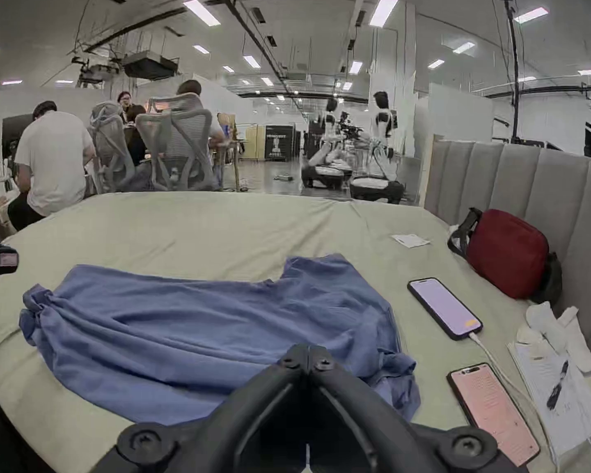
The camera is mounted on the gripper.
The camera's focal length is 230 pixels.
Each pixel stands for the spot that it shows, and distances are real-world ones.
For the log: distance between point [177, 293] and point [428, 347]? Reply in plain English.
Straight line: 40.4 cm.
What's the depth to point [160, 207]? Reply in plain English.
I'd estimate 86.7 cm.
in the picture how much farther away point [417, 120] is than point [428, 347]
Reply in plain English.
About 264.4 cm further away.
